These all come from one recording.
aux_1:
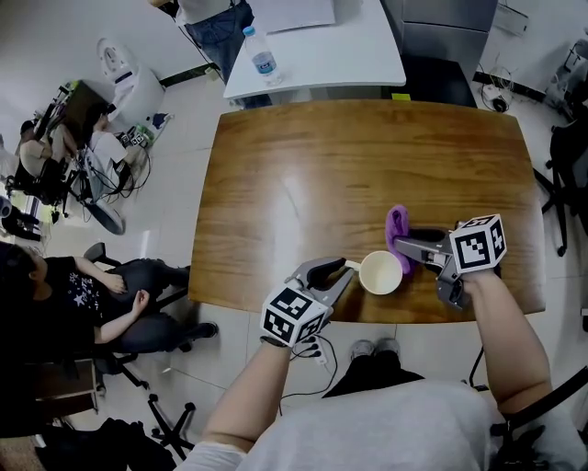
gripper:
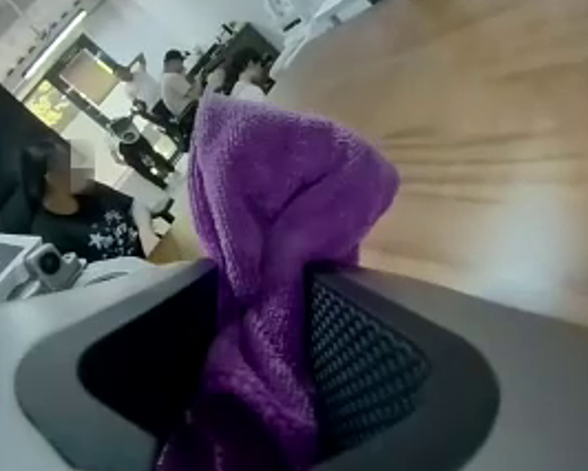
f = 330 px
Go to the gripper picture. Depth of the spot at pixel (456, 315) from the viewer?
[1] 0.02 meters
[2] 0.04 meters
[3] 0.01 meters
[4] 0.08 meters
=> 4
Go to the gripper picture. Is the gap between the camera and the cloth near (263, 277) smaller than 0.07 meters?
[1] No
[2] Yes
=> 1
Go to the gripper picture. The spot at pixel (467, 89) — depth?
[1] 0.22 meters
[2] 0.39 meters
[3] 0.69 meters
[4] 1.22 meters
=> 1
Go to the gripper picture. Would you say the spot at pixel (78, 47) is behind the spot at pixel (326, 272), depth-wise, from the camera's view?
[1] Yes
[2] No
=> 1
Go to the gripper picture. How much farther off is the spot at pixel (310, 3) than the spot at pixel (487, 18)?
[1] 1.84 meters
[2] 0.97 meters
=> 1
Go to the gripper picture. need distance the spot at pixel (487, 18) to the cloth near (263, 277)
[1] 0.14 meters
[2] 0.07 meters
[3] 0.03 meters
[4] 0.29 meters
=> 4
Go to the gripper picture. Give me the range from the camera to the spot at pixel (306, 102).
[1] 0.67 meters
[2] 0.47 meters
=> 2
